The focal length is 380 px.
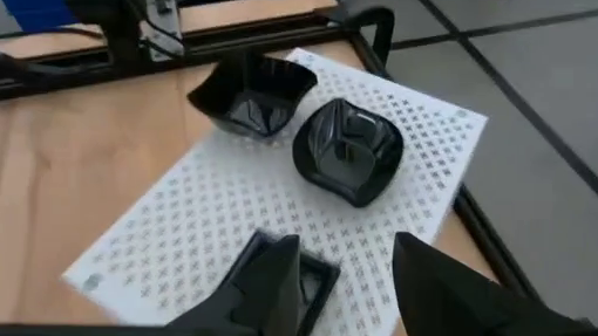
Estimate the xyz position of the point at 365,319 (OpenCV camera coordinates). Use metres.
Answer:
(0.043, 0.099, 0.241)

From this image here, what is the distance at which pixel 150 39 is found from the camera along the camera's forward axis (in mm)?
619

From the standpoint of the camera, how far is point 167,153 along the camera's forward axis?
0.517 meters

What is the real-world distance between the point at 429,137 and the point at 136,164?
374 millimetres

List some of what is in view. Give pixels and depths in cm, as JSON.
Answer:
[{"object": "wavy square plate", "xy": [256, 97], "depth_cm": 34.5}, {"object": "rounded plate", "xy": [348, 149], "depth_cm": 30.0}, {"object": "small square plate", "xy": [314, 289], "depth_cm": 23.3}]

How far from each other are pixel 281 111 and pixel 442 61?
198.4 cm

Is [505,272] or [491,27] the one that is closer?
[505,272]

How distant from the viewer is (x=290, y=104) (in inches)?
12.71

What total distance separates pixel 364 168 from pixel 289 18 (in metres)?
0.497

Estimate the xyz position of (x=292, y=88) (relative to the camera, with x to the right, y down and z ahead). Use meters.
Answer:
(-0.005, -0.070, 0.336)

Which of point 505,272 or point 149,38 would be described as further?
point 149,38

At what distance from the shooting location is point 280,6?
743 millimetres

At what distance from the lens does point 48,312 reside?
38.2cm

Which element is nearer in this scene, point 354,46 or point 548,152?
point 354,46

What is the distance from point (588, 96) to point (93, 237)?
7.321 feet

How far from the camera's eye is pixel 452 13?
234.8cm

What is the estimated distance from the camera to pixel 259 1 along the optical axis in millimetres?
756

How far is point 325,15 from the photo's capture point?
2.276 feet
